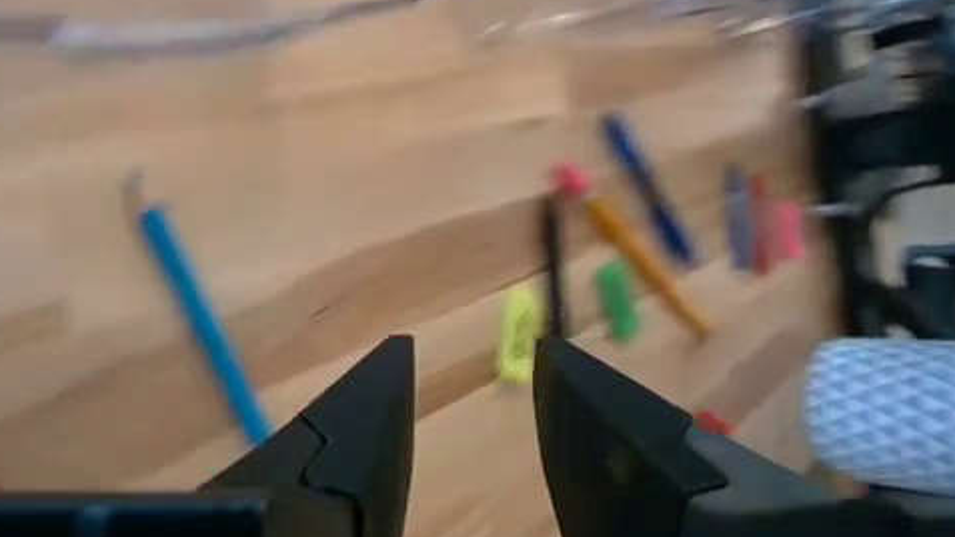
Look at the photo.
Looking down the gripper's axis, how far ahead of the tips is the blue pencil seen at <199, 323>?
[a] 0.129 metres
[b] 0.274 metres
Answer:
[a] 0.129 metres
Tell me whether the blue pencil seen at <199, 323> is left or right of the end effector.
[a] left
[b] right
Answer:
[a] left
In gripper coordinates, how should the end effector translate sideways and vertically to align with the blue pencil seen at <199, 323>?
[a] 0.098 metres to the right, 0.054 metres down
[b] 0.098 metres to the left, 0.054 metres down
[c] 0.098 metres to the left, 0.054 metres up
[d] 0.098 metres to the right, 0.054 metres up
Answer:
[b] 0.098 metres to the left, 0.054 metres down
